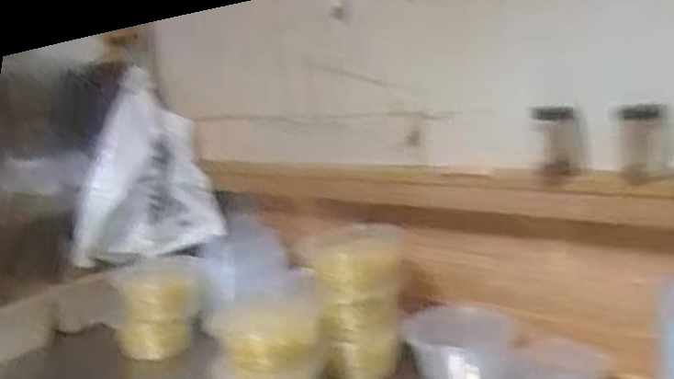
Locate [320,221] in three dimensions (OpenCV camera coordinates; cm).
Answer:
(-3.4, 6.3, 142.8)

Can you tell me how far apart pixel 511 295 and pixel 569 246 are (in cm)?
18.5

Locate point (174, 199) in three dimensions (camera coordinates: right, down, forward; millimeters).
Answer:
(-360, 21, 1596)

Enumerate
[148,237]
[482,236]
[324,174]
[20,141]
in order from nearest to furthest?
[482,236] → [324,174] → [148,237] → [20,141]

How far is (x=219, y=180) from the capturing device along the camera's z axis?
1.59 m

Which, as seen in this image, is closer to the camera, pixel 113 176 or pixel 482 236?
pixel 482 236

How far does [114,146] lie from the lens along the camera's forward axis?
5.199ft

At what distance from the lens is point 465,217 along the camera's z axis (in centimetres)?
114.5

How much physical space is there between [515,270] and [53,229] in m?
1.04

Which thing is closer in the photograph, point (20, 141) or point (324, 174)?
point (324, 174)

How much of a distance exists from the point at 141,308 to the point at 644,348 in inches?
36.27

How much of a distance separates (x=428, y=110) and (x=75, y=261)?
884 millimetres

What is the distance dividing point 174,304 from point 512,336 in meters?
0.66

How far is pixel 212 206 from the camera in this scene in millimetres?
1606

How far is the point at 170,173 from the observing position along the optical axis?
5.248ft

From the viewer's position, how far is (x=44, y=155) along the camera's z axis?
65.91 inches

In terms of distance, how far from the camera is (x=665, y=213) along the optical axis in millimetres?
898

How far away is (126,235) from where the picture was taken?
155.8 cm

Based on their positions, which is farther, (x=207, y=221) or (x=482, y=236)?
(x=207, y=221)

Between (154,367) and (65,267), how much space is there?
14.07 inches

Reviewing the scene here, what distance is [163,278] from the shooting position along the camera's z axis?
1.45 m

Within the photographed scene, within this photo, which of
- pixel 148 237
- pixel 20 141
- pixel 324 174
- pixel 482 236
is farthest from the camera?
pixel 20 141

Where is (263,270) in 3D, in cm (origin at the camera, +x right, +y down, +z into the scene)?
(-15.0, 16.5, 147.2)
